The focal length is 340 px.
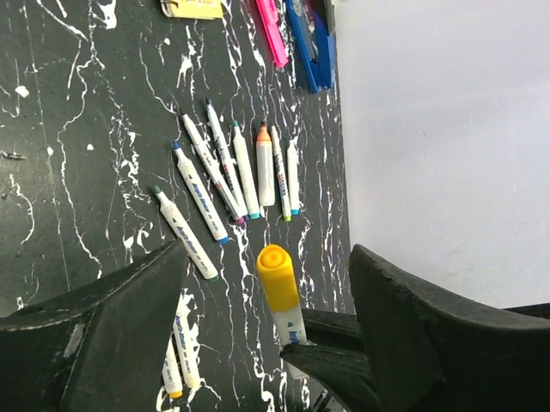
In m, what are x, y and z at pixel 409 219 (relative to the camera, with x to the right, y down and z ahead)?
(0.291, 0.023, 0.695)

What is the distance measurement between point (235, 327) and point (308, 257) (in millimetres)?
203

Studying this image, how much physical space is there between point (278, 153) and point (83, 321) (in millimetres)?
393

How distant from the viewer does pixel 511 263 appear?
621 millimetres

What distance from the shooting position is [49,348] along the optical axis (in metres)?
0.047

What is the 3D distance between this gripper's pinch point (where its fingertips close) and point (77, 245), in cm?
14.2

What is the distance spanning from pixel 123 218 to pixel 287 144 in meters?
0.288

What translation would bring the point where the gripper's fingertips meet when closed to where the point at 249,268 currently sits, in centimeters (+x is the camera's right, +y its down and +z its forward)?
(-2.1, 5.1, 24.4)

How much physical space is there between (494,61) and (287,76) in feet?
1.321

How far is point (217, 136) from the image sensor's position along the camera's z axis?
338 millimetres

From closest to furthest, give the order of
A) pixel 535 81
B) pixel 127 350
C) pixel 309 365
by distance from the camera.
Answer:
pixel 127 350, pixel 309 365, pixel 535 81

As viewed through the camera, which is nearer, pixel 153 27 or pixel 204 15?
pixel 153 27

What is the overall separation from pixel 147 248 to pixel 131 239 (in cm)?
1.7

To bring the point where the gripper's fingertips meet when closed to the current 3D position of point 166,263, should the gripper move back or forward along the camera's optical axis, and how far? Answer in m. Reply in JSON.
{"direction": "back", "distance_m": 0.035}

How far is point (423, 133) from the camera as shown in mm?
666

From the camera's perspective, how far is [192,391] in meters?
0.306

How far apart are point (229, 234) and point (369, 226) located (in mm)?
454

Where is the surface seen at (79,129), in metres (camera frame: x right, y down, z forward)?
(-0.126, -0.053, 0.222)

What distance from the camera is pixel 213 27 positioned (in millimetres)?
347

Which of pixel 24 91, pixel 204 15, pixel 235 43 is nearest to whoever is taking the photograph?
pixel 24 91

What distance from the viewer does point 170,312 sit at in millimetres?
104

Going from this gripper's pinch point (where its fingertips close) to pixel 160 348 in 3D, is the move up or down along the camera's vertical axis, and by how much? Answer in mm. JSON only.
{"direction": "down", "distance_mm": 20}

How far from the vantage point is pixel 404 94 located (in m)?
0.675

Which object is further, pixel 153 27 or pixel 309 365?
pixel 153 27

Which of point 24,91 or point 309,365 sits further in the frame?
point 24,91

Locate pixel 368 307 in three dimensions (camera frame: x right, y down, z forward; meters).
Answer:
(0.027, 0.027, 0.091)

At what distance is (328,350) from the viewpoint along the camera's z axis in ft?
0.518
